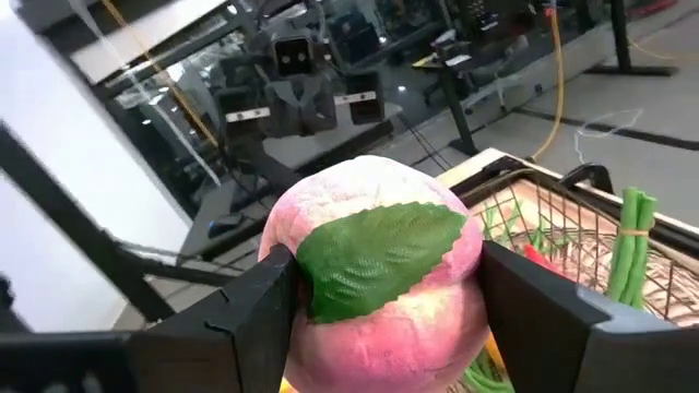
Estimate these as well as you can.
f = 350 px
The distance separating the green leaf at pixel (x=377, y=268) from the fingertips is 2.0 cm.
